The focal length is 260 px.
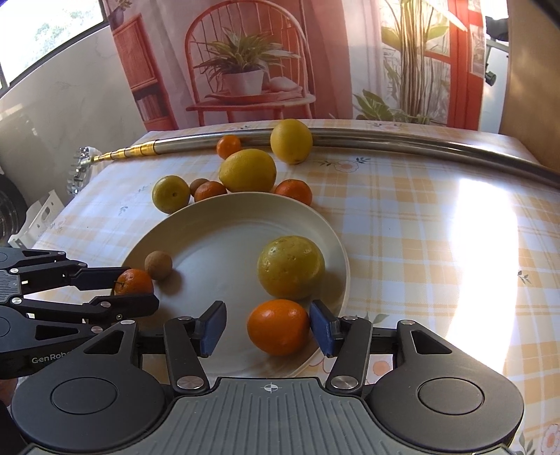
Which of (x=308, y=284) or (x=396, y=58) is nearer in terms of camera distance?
(x=308, y=284)

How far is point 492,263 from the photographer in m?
0.171

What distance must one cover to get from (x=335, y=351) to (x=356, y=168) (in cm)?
26.8

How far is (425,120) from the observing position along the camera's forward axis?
0.573 metres

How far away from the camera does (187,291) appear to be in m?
0.215

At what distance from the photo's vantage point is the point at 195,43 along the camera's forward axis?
63.1 cm

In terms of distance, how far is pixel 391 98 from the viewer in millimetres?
583

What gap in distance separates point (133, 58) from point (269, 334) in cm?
108.0

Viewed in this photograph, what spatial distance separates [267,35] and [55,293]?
0.774m

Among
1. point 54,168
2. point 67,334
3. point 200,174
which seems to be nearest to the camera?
point 67,334

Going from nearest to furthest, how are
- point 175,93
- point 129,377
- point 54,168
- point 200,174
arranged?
point 129,377 < point 200,174 < point 175,93 < point 54,168

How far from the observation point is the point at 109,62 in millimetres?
837

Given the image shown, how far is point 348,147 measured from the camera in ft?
1.106

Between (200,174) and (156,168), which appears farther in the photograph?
(156,168)

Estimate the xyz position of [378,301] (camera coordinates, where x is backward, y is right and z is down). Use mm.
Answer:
(-180, 82, 43)

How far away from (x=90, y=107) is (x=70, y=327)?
53.04 inches

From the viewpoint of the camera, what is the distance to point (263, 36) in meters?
0.570

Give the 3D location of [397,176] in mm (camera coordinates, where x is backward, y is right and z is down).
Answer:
(-281, 156, -82)

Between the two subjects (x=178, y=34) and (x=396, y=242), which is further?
(x=178, y=34)

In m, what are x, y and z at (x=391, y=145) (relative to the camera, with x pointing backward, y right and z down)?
(-0.309, 0.167, -0.134)

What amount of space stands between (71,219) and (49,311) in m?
0.354

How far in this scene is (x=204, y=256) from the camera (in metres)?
0.237

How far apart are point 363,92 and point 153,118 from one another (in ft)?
2.620
